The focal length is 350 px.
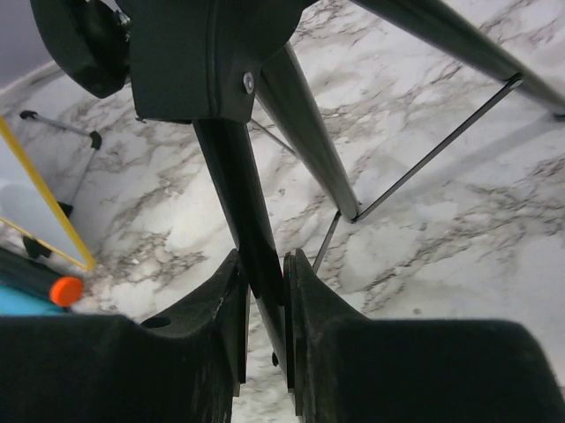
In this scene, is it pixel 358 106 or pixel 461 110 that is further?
pixel 358 106

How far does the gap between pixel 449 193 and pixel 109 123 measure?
1.355 feet

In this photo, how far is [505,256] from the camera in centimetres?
27.9

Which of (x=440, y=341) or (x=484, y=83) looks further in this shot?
(x=484, y=83)

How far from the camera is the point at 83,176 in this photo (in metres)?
0.44

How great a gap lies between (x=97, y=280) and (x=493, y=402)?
0.44 m

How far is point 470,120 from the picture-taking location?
1.004 ft

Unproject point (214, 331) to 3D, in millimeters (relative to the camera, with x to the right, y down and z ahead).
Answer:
(-14, 24, 69)

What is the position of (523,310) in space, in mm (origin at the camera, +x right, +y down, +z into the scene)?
(186, 76, 268)

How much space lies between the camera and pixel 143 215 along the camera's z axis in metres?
0.40

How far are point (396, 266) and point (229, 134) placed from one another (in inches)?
9.85

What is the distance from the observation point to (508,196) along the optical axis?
0.945 feet

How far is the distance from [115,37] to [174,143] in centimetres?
33.0

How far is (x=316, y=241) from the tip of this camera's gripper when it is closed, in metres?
0.18

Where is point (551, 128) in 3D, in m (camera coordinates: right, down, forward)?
(0.225, -0.073, 0.289)

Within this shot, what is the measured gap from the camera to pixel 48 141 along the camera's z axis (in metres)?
0.47

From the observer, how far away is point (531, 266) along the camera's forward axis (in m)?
0.27

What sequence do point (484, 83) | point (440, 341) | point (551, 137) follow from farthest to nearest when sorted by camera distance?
point (484, 83) > point (551, 137) > point (440, 341)

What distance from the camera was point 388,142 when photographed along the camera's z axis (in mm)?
329

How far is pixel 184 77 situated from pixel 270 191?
0.27 m

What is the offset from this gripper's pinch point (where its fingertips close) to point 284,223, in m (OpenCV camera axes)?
(0.005, -0.010, 0.194)

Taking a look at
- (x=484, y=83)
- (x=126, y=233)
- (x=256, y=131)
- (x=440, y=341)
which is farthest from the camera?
(x=126, y=233)

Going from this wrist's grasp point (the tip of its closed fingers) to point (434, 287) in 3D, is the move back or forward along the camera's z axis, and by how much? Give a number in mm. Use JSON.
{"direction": "forward", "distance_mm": 141}

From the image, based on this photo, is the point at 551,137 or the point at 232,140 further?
the point at 551,137

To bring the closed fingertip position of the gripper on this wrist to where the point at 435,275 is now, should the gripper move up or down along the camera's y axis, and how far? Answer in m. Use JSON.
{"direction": "down", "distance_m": 0.033}

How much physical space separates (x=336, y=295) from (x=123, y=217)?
374mm

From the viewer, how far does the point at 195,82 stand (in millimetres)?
82
